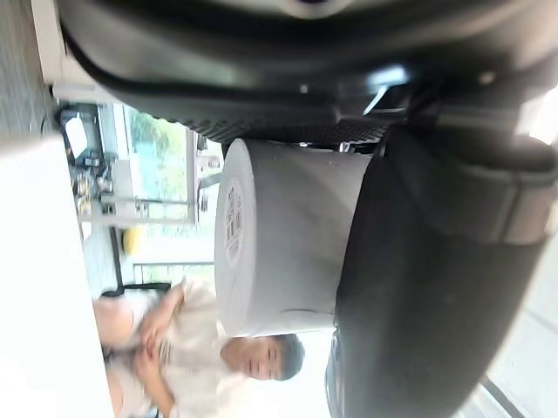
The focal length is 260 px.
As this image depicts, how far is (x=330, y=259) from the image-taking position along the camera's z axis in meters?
0.071

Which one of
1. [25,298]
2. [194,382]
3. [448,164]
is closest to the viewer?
[448,164]

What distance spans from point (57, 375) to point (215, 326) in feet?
2.980

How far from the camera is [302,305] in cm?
7.2

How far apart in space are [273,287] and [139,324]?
105.3cm

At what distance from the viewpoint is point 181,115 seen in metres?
0.060

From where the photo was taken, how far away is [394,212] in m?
0.052

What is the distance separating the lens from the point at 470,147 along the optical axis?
4.5 cm

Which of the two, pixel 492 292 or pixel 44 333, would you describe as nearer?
pixel 492 292

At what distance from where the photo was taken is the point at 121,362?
2.974 ft

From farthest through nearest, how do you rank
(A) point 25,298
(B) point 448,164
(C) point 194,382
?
(C) point 194,382
(A) point 25,298
(B) point 448,164

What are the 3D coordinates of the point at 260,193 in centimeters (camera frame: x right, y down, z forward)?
(-0.8, -0.8, 6.9)

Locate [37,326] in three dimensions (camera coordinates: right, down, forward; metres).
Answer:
(-0.106, 0.043, 0.105)

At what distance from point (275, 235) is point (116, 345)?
3.654ft

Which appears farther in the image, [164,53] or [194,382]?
[194,382]

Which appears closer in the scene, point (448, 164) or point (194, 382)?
point (448, 164)

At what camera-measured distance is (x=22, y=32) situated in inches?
42.75

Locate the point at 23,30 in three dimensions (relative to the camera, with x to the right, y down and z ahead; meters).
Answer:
(-1.213, -0.866, 1.091)

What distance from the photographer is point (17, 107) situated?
3.666 feet

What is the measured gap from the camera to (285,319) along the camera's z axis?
0.073 meters

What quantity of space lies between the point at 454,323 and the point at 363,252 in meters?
0.022

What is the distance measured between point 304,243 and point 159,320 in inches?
40.58

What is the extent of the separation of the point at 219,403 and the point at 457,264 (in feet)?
3.648
